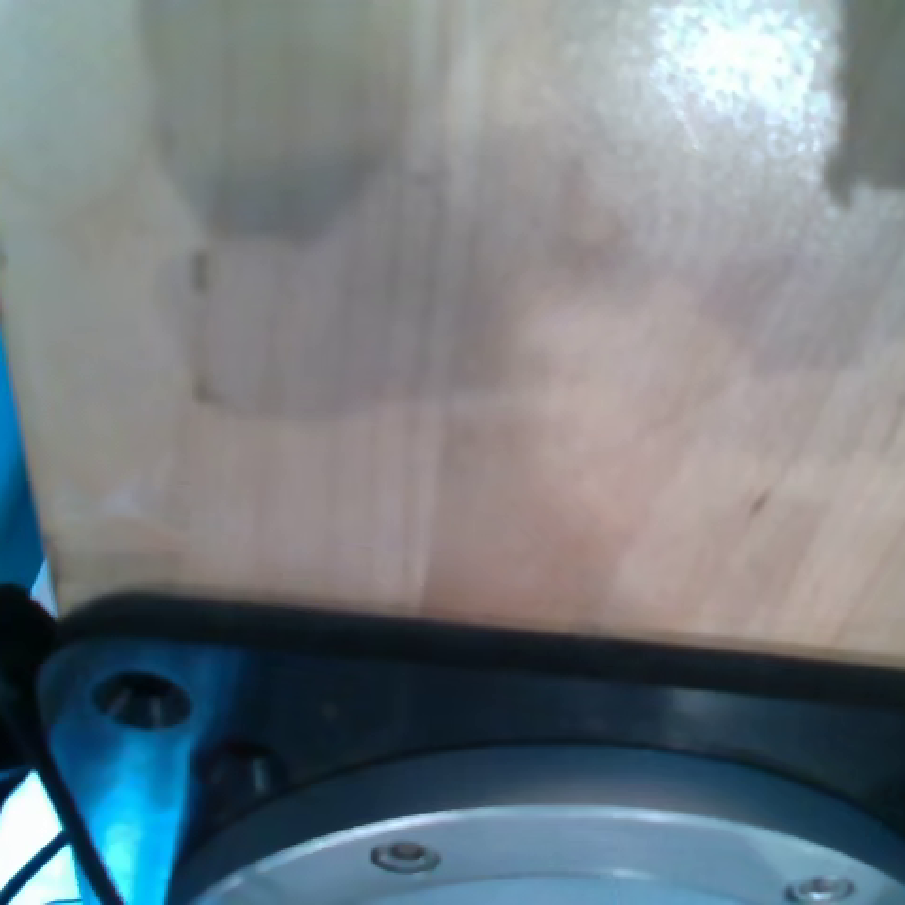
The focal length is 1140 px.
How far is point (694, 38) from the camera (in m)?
0.090
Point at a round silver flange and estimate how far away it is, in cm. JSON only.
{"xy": [543, 824], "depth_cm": 13.8}
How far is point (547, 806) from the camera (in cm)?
13.5
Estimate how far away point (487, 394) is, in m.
0.114
